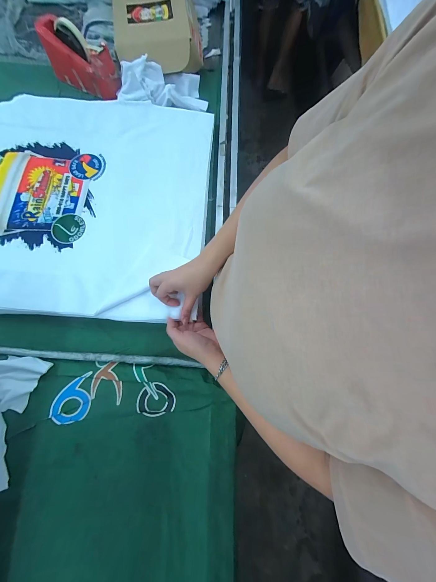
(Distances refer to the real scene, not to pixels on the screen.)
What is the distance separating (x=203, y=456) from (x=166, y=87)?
0.863 m

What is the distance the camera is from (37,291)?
17.98 inches

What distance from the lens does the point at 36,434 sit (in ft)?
1.397

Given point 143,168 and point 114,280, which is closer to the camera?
point 114,280

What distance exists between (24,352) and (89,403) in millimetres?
164

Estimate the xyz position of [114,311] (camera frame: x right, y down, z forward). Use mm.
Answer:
(-206, 42, 459)

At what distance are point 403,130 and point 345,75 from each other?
2361 millimetres

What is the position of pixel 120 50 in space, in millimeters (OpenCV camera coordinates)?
(-266, -651, 627)

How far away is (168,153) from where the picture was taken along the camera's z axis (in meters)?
0.594

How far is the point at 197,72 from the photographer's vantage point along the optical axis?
26.38 inches

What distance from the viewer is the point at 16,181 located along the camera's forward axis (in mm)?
530

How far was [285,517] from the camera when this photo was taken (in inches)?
43.39

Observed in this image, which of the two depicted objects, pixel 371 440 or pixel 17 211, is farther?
pixel 17 211

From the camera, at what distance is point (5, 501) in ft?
1.313

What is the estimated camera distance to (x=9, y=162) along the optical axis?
53.9 cm

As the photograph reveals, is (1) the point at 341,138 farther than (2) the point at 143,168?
No

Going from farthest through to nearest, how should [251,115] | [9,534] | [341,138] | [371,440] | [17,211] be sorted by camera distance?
[251,115], [17,211], [9,534], [341,138], [371,440]

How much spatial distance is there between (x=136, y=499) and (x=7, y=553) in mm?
216

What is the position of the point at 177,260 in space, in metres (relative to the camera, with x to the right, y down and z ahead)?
(-0.088, -0.066, 0.500)

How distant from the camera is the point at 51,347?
1.519 ft

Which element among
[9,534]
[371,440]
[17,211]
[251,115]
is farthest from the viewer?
[251,115]

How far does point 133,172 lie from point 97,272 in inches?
10.88

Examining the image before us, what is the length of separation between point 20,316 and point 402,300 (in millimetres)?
628
